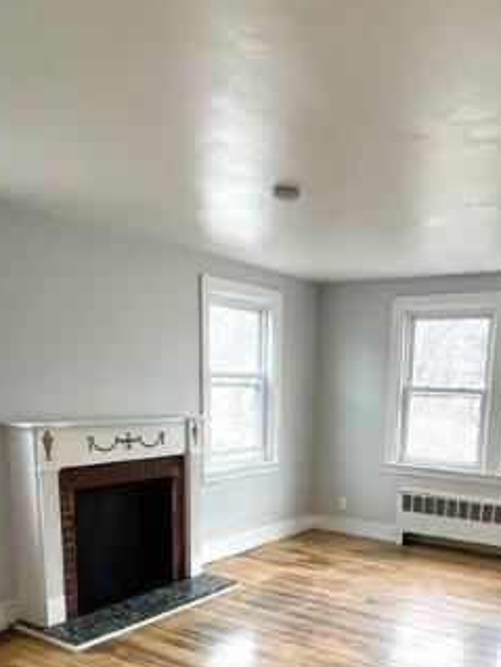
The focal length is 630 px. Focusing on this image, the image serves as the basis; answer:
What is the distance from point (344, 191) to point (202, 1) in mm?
1576

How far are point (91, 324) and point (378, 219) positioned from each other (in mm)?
1860

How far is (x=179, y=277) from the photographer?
4819 mm

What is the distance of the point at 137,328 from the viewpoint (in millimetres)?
4496

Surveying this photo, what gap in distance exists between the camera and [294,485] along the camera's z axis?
584cm

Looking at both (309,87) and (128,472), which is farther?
(128,472)

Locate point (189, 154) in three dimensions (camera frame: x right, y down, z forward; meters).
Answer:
(-0.22, -0.66, 2.85)

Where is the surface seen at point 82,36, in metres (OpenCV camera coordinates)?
(-0.42, -0.73, 1.98)

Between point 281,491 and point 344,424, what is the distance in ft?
2.89

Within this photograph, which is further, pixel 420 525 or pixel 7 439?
pixel 420 525

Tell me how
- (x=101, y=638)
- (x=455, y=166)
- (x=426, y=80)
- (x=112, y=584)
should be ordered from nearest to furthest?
(x=426, y=80) → (x=455, y=166) → (x=101, y=638) → (x=112, y=584)

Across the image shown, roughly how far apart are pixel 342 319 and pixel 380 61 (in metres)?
4.13

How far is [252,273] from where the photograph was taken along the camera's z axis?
5434 millimetres

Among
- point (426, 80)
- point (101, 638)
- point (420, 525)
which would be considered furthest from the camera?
point (420, 525)

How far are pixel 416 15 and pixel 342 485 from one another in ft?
15.5

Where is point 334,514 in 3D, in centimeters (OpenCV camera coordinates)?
(82, 179, 591)

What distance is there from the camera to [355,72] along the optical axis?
80.1 inches

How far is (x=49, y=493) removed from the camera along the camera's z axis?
3566 millimetres

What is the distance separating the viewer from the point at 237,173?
3039mm

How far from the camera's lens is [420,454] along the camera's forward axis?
5.50 metres

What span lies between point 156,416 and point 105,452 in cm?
53

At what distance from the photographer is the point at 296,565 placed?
15.6 feet

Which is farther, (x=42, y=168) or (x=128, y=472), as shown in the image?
(x=128, y=472)
